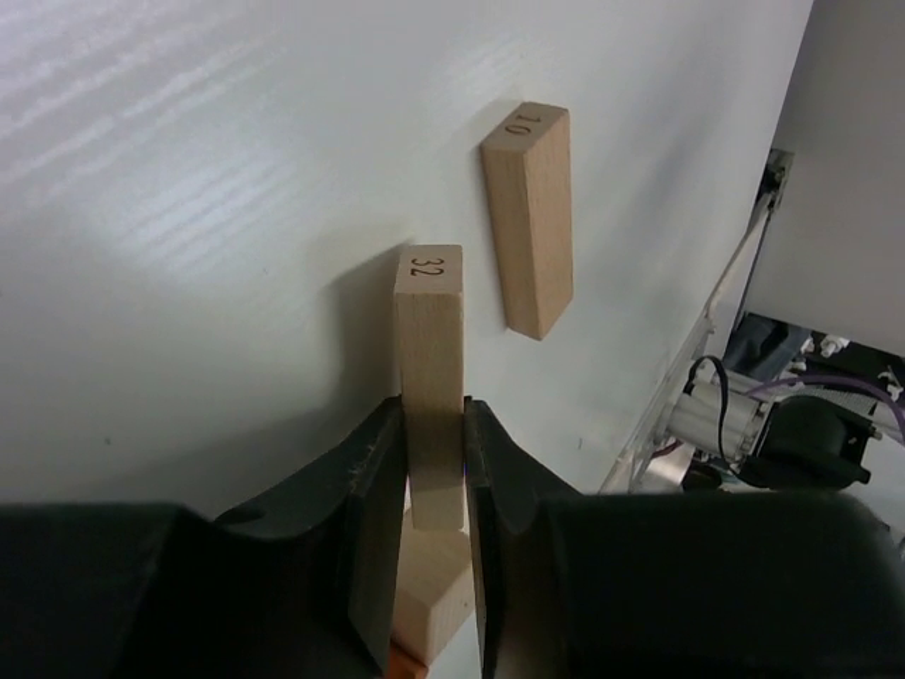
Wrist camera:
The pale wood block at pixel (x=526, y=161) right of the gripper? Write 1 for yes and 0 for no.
1
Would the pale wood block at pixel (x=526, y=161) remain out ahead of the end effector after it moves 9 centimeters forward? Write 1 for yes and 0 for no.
0
